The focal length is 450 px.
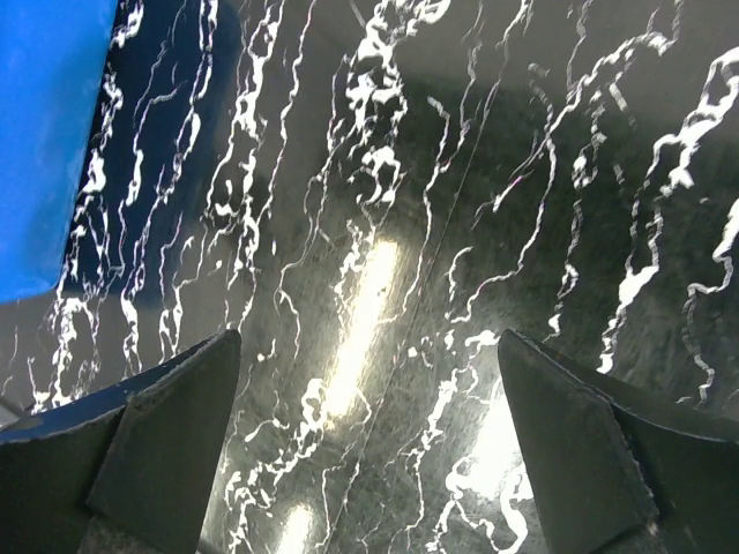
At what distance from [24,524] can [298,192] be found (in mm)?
322

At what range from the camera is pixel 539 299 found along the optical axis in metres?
0.30

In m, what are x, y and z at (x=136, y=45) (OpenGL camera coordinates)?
(-0.221, 0.220, -0.417)

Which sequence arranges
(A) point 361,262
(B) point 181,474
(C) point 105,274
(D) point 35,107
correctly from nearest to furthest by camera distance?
(B) point 181,474
(A) point 361,262
(D) point 35,107
(C) point 105,274

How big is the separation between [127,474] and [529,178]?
0.935ft

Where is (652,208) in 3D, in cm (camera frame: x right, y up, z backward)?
(17.2, 4.5, -27.6)

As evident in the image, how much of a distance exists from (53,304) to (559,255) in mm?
506

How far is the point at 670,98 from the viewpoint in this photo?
0.27m

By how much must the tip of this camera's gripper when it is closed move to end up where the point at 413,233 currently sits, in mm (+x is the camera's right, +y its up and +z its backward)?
(31, 55, -183)

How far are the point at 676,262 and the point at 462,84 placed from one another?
180mm

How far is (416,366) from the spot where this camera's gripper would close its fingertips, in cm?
19.7

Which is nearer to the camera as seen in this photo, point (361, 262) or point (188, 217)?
point (361, 262)

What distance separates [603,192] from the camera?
11.24 inches

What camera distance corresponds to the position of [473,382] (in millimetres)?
324

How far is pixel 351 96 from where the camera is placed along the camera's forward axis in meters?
0.34

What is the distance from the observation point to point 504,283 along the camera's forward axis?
31.2 centimetres

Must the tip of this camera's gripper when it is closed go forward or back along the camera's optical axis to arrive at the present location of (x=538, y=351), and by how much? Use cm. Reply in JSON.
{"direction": "back", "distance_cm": 2.9}

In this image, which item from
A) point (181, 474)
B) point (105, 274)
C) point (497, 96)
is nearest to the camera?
point (181, 474)

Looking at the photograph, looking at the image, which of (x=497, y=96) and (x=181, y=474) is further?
(x=497, y=96)

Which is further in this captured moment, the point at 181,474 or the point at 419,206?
the point at 419,206

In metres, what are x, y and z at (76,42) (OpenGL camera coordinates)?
(-0.263, 0.212, -0.396)

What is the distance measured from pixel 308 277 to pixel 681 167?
26.6 centimetres

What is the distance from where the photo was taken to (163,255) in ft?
1.38

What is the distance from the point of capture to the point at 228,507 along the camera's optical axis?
41.5 cm

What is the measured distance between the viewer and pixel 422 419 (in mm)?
340

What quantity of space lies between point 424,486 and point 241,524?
185 millimetres

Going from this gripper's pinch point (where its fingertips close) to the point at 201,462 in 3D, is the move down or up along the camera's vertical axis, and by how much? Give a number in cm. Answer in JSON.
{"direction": "down", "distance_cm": 2.7}
